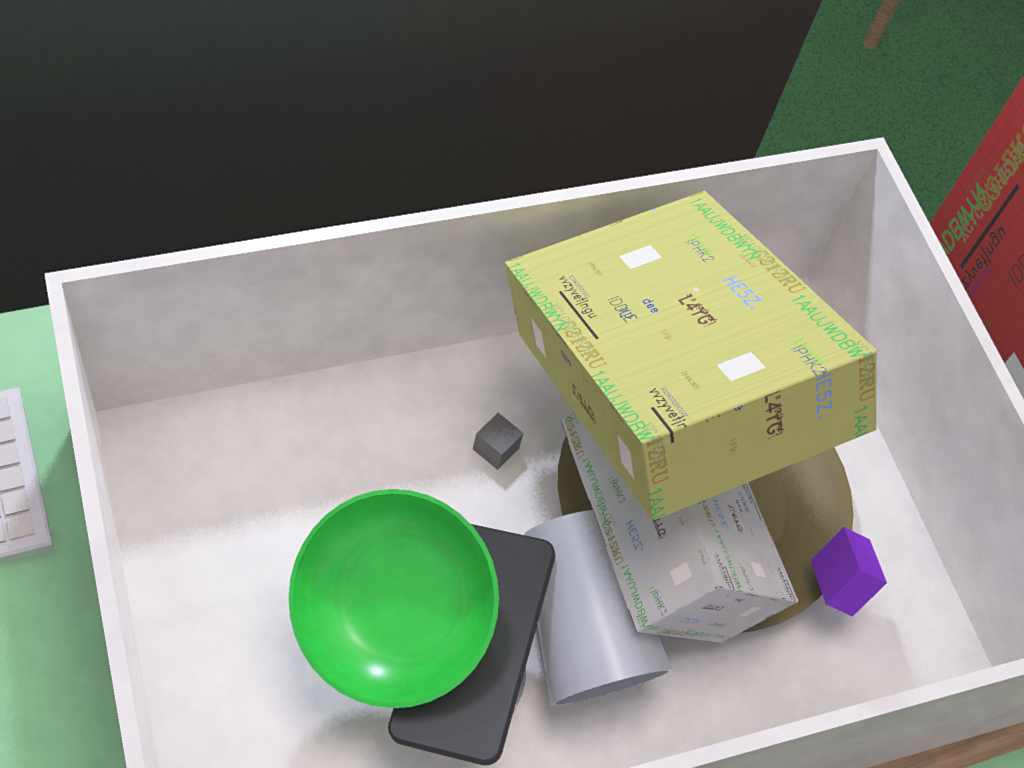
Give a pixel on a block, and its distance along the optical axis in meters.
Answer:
(848,571), 0.952 meters

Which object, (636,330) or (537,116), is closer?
(636,330)

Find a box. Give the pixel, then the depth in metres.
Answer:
(692, 352), 0.837 metres

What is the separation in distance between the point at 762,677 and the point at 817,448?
21.8 centimetres

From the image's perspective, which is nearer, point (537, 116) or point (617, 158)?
point (537, 116)

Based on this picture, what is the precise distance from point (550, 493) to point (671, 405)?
0.806 ft

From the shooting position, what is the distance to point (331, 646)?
2.881ft

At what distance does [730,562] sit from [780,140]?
1.760 metres

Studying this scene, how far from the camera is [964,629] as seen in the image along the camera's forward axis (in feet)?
3.335

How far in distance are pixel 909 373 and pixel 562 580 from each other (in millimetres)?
324

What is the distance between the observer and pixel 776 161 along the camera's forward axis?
1001 mm

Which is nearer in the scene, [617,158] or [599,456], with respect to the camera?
[599,456]

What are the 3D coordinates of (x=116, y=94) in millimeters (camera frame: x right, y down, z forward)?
(-318, -233, 1115)

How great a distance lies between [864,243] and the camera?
41.85 inches

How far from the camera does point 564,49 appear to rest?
48.73 inches

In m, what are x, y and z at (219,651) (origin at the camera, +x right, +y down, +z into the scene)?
(-0.198, 0.181, 0.937)

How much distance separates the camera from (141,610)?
945 mm

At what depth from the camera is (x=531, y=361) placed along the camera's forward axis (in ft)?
3.563

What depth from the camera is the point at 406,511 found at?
0.879 m
